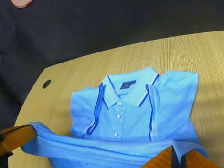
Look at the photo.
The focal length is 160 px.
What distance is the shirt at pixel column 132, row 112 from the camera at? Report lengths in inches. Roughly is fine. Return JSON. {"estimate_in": 13}
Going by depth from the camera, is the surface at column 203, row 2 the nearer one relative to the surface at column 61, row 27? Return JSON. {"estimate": true}
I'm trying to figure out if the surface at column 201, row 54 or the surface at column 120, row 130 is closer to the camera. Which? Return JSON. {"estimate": "surface at column 120, row 130"}
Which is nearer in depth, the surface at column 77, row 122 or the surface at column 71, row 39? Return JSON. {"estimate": "surface at column 77, row 122"}
